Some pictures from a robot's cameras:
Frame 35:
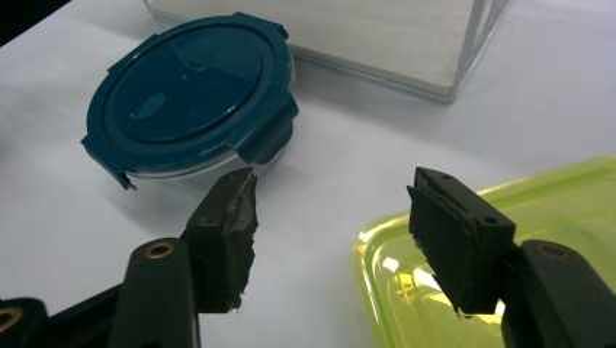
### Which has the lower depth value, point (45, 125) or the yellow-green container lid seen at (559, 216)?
The yellow-green container lid seen at (559, 216).

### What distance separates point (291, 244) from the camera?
21.6 cm.

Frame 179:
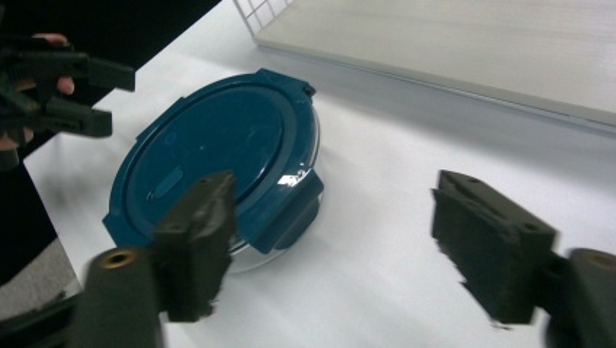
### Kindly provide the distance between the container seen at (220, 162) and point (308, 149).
5.7 cm.

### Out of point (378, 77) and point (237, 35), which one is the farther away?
Point (237, 35).

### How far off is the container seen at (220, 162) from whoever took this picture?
19.2 cm.

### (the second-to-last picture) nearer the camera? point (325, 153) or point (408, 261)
Point (408, 261).

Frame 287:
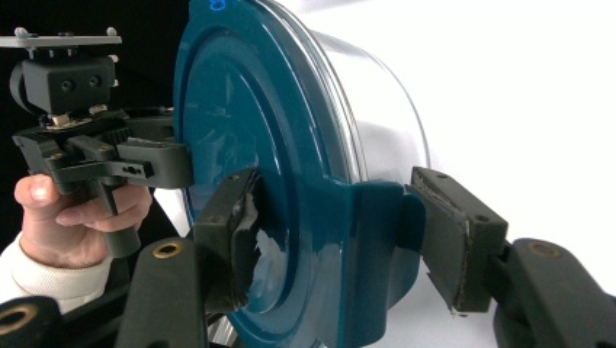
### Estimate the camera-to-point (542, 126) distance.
13.0 cm.

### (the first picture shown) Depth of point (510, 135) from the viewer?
22.7 cm.

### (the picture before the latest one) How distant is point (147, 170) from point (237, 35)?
28.9 cm.

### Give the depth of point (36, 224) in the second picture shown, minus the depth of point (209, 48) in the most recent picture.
92.5 cm.

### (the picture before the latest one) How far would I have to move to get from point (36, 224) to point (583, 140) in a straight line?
140.5 cm.

